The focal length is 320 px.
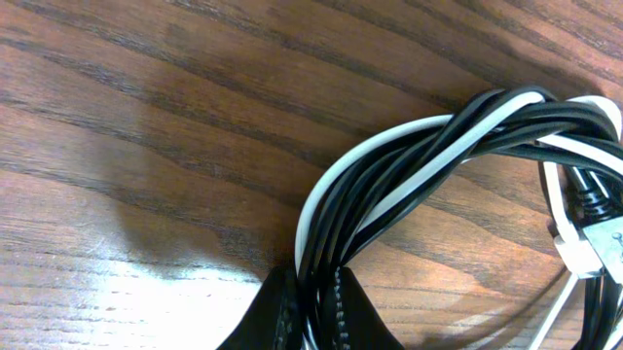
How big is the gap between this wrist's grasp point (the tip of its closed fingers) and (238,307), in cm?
2.4

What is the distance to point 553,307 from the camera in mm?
133

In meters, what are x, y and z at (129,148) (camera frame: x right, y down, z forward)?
(-0.045, -0.007, 0.077)

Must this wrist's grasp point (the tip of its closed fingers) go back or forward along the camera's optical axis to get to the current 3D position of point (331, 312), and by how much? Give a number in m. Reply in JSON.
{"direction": "back", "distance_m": 0.026}

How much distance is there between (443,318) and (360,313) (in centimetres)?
7.5

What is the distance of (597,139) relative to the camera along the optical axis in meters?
0.09

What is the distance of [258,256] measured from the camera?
94 mm

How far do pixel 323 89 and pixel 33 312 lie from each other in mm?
98

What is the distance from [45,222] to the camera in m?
0.08

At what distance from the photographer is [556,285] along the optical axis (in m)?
0.13

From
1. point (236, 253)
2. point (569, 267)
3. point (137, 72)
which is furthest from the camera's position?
point (569, 267)

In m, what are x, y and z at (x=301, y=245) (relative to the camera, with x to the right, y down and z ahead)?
(-0.004, 0.019, 0.088)

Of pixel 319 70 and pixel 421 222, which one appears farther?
pixel 421 222

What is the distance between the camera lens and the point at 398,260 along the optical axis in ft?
0.35

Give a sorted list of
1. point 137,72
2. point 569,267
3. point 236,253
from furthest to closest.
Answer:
point 569,267
point 236,253
point 137,72

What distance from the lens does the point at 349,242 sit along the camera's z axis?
3.37 inches

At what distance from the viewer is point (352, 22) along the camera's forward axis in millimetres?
79

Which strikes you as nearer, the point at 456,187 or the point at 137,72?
the point at 137,72

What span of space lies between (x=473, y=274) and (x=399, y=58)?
8.3 centimetres

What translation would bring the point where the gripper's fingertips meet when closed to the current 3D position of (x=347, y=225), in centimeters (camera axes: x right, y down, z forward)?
(1.0, -2.0, -0.9)

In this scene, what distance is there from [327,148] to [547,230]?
93mm

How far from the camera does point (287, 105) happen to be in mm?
82

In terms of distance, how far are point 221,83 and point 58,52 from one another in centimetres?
3.4

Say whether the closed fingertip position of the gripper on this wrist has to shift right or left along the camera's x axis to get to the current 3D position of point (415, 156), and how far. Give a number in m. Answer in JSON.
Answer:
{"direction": "right", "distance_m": 0.028}

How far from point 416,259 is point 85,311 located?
10.2cm

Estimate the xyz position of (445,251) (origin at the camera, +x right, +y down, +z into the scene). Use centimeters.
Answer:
(4.6, 2.6, 10.9)

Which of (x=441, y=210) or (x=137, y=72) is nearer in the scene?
(x=137, y=72)
